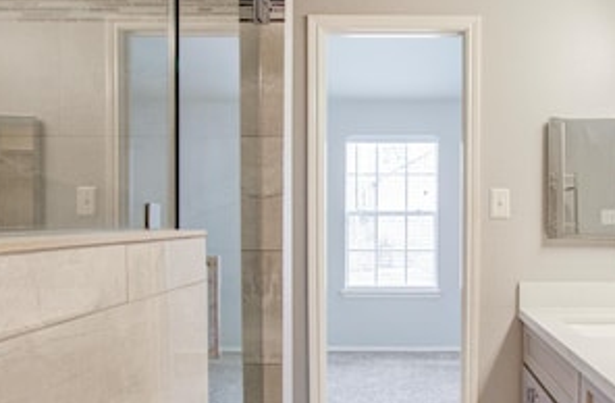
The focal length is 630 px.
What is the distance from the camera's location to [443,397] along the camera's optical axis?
432 cm

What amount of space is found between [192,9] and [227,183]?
1.70 feet

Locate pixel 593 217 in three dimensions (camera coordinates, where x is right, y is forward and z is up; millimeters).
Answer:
(1167, 2410, -63)

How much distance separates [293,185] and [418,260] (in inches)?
144

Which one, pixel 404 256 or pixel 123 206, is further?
pixel 404 256

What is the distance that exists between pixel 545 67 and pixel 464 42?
0.35 m

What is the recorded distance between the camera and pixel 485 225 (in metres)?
2.50

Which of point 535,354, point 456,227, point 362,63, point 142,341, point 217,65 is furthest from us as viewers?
point 456,227

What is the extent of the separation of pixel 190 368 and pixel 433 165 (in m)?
4.92

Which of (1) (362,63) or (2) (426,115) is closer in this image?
(1) (362,63)

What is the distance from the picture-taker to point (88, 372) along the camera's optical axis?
892 mm

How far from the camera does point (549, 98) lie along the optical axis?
2480 mm

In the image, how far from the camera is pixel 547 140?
2.47 m

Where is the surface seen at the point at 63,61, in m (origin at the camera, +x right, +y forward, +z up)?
(-0.39, 1.12, 0.23)

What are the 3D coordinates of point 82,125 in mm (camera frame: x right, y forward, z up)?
(-374, 1160, 127)

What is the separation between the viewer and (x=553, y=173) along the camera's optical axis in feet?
8.01

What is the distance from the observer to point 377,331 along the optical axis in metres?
5.95

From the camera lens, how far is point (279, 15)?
2.21 metres

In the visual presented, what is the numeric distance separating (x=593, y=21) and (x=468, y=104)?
63 cm

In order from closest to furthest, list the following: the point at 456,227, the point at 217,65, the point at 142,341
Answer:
the point at 142,341 < the point at 217,65 < the point at 456,227

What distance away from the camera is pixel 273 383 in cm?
216

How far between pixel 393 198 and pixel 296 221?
353 centimetres

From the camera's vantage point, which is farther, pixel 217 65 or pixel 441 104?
pixel 441 104
